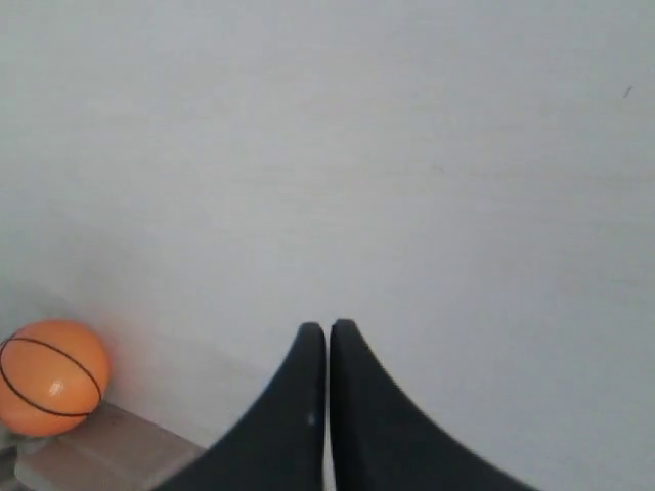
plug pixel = Not in frame
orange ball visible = Yes
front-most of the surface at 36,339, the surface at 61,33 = The surface at 36,339
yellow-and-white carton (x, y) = Yellow-and-white carton not visible
